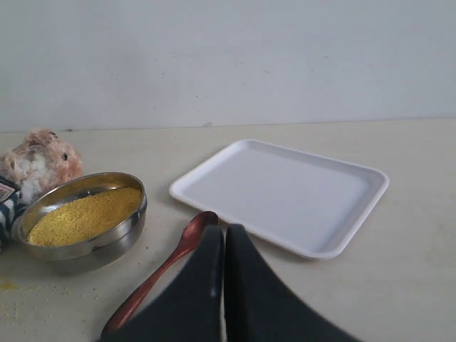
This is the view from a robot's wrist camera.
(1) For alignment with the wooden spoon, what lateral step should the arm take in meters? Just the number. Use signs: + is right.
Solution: -0.037
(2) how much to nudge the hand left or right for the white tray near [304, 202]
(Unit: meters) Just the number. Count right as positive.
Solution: 0.105
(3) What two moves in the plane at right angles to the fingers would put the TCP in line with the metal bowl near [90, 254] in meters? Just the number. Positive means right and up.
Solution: [-0.135, -0.148]
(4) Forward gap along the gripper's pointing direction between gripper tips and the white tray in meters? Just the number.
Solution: 0.303
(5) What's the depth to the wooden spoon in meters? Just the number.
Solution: 0.425
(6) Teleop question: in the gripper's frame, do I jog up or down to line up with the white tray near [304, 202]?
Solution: down
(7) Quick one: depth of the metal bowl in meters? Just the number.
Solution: 0.360
